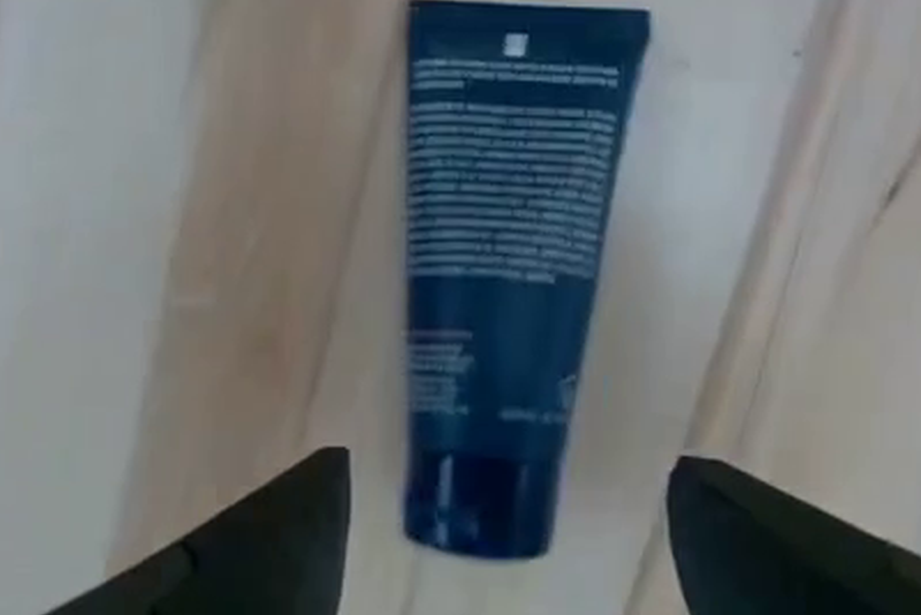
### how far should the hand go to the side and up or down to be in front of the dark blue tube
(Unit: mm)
The offset is 1 mm to the left and 22 mm up.

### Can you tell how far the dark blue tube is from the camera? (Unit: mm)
About 131 mm.

